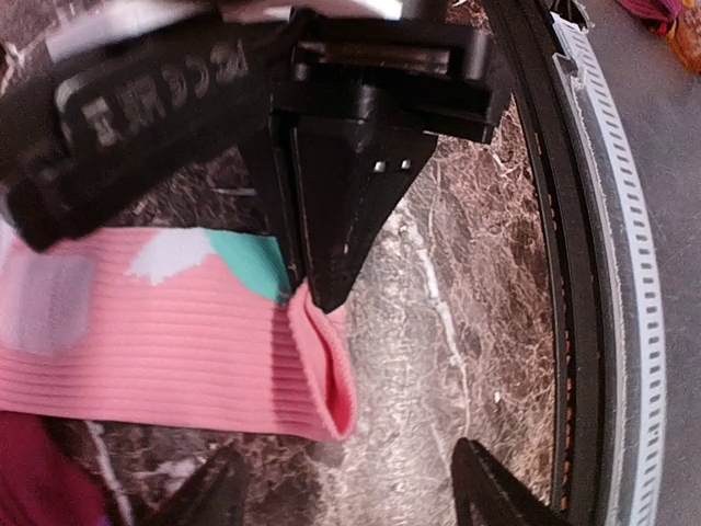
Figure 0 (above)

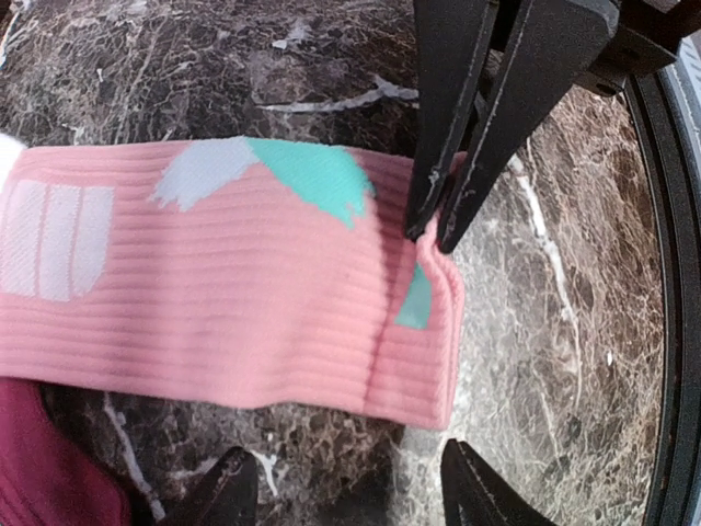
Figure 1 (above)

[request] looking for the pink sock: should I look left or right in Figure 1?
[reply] left
